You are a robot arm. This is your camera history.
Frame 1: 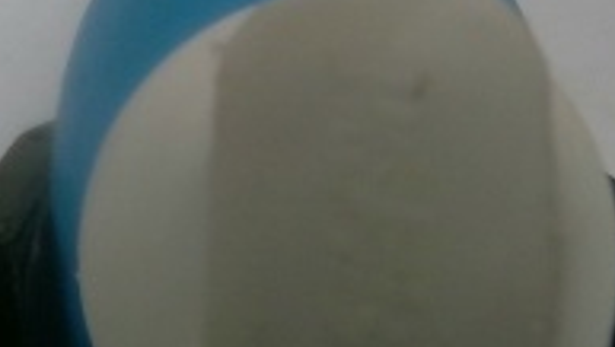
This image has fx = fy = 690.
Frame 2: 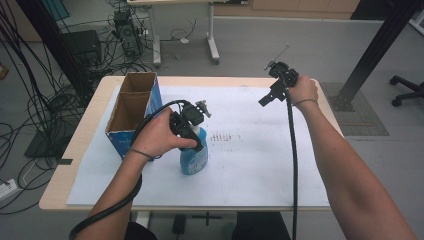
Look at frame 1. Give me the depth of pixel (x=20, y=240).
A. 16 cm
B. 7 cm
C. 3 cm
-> B.
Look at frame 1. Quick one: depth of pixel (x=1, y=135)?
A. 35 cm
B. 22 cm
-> B.
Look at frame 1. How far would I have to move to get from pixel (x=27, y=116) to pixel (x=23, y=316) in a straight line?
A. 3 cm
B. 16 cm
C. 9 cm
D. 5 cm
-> B.
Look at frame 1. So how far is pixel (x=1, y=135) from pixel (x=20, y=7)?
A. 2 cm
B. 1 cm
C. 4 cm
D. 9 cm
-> C.
